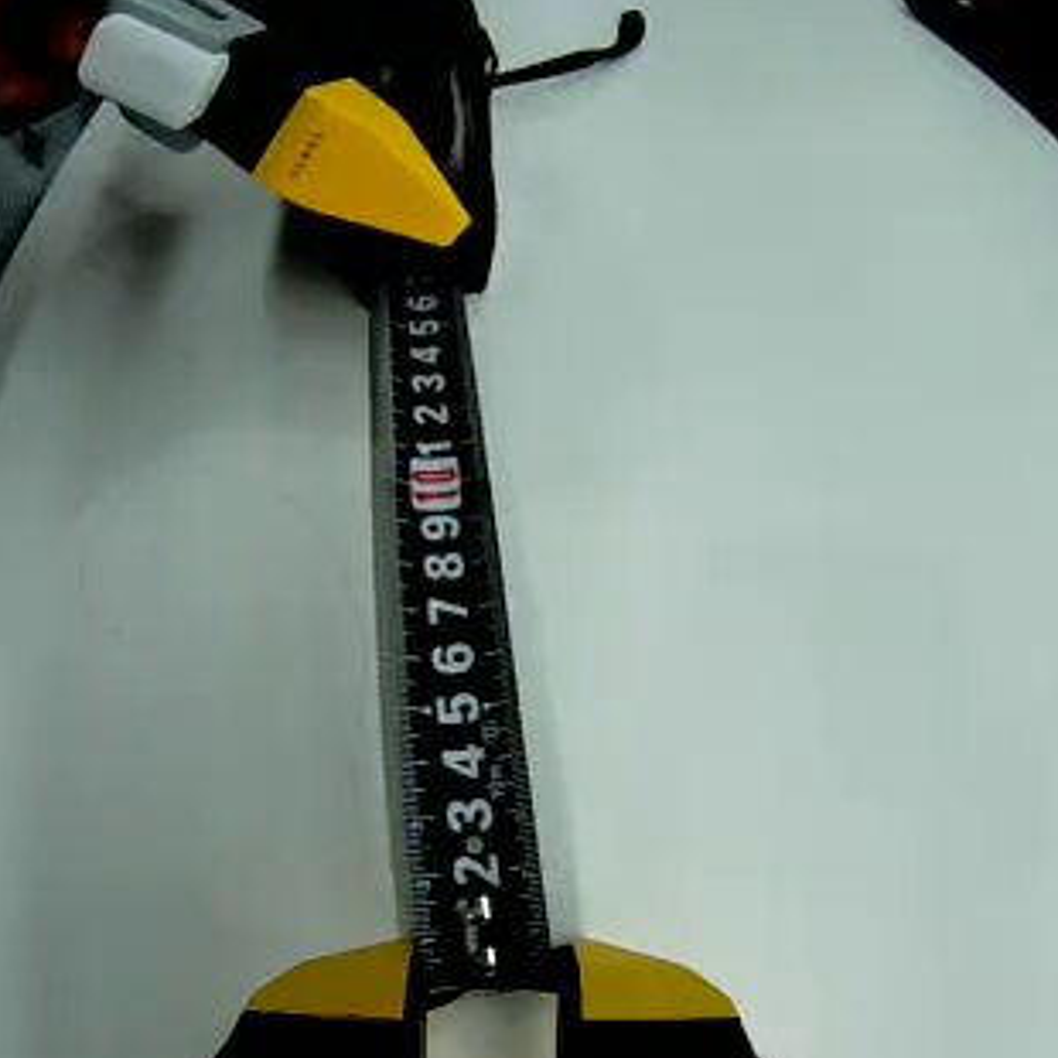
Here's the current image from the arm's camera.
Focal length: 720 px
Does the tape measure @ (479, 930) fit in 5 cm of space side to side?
yep

